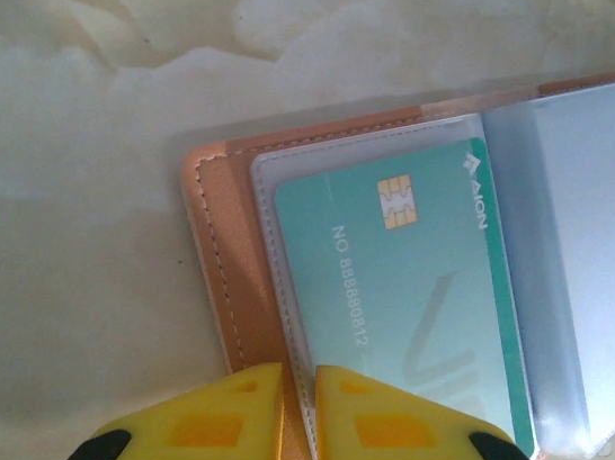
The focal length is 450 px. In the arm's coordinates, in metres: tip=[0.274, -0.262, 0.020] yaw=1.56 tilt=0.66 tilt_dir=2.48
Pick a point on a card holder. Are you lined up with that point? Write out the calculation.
Card holder: pixel (224, 289)
Spot straight below the gripper: (299, 386)
Offset right in the picture: about -0.015 m
Offset up in the picture: about 0.020 m
Picture right, in the arm's axes = (cos(yaw), sin(yaw)) = (cos(1.56), sin(1.56)) = (0.011, 1.000)
Picture up, in the arm's axes = (-sin(yaw), cos(yaw)) = (-1.000, 0.011)
Move = offset right * picture right + offset up * picture up = -0.015 * (0.011, 1.000) + 0.020 * (-1.000, 0.011) = (-0.020, -0.015) m
New position = tip + move = (0.274, -0.262) + (-0.020, -0.015) = (0.254, -0.277) m
Distance to move = sqrt((-0.020)^2 + (-0.015)^2) = 0.025 m
Lined up (within 0.02 m)? 0.025 >= 0.02, so no
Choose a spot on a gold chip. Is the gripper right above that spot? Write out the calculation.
Gold chip: pixel (397, 199)
Spot straight below the gripper: (299, 386)
Offset right in the picture: about 0.022 m
Offset up in the picture: about 0.040 m
Picture right, in the arm's axes = (cos(yaw), sin(yaw)) = (cos(1.56), sin(1.56)) = (0.011, 1.000)
Picture up, in the arm's axes = (-sin(yaw), cos(yaw)) = (-1.000, 0.011)
Move = offset right * picture right + offset up * picture up = 0.022 * (0.011, 1.000) + 0.040 * (-1.000, 0.011) = (-0.040, 0.022) m
New position = tip + move = (0.274, -0.262) + (-0.040, 0.022) = (0.234, -0.240) m
Distance to move = sqrt((-0.040)^2 + 0.022^2) = 0.046 m
Lined up (within 0.02 m)? 0.046 >= 0.02, so no
